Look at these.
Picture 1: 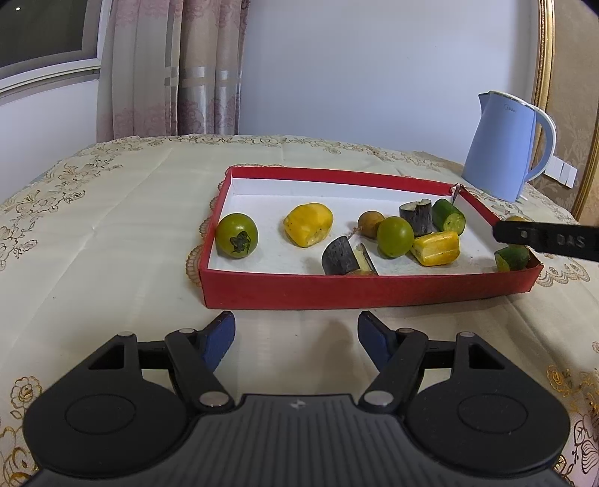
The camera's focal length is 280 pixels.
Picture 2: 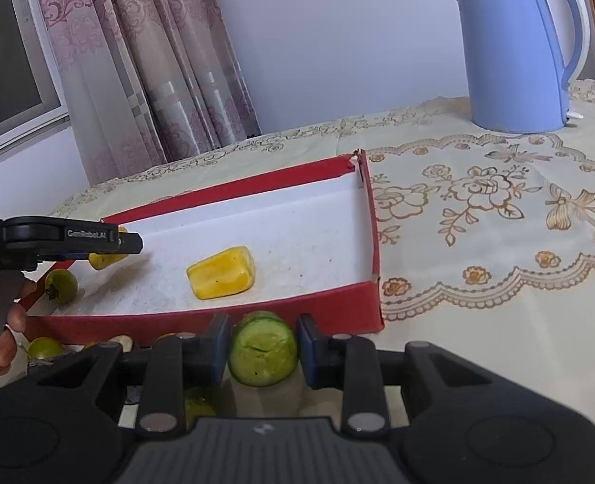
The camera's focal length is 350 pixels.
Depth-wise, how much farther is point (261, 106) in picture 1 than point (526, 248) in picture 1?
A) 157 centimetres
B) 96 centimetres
B) 96 centimetres
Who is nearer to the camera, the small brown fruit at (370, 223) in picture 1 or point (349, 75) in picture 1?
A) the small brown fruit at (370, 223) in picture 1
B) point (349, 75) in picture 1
A) the small brown fruit at (370, 223) in picture 1
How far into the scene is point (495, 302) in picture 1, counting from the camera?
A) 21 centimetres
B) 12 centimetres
A) 21 centimetres
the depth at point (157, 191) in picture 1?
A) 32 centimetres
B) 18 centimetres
A) 32 centimetres
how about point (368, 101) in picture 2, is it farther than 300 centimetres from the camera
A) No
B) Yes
A) No
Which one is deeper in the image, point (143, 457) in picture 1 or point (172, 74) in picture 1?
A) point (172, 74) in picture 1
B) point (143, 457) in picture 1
A) point (172, 74) in picture 1
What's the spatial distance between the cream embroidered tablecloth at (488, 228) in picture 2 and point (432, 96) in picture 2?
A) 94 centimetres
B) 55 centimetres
A) 94 centimetres
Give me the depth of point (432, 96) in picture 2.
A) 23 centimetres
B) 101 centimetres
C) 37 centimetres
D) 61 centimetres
B) 101 centimetres
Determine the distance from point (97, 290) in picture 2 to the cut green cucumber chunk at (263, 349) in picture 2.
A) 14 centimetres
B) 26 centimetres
B) 26 centimetres
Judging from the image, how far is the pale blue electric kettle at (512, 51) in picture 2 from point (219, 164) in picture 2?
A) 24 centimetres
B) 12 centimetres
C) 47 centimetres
C) 47 centimetres
